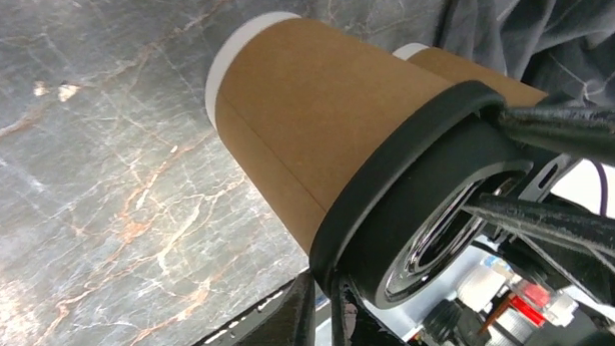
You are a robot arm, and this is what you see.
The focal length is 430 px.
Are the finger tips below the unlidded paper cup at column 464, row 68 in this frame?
Yes.

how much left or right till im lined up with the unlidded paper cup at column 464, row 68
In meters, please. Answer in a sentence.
The off-center distance of the unlidded paper cup at column 464, row 68 from the gripper centerline is 0.076 meters to the right.

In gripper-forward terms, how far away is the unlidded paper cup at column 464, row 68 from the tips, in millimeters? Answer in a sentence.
Looking down the gripper's axis, the fingertips are behind the unlidded paper cup at column 464, row 68 by 126 millimeters.

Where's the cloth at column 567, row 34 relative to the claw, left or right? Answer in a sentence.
To grasp the cloth at column 567, row 34, the jaws have to slide right.

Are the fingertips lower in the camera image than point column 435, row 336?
No.

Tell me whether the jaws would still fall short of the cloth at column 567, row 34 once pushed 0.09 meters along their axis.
yes

